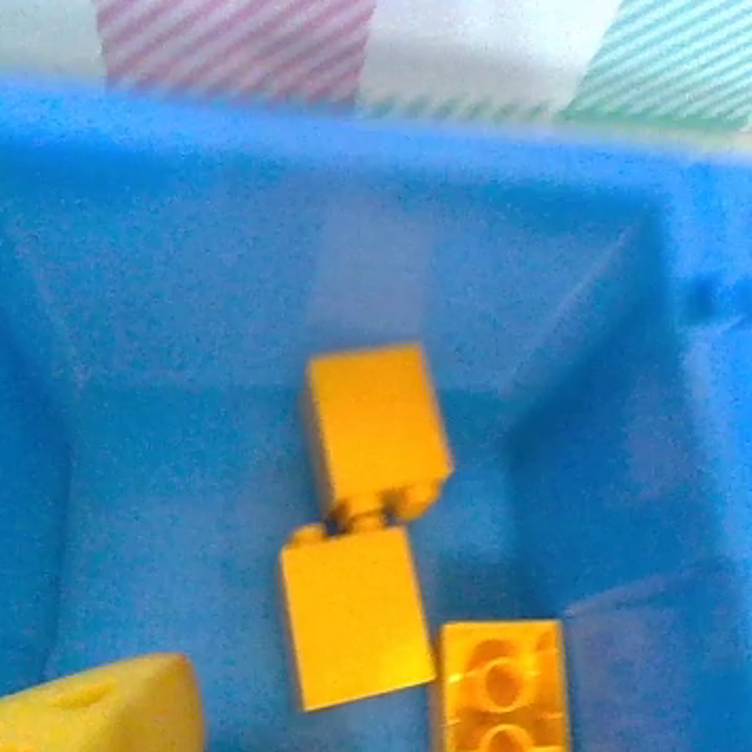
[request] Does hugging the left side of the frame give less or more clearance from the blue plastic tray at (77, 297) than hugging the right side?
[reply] less
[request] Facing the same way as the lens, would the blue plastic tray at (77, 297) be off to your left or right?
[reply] left
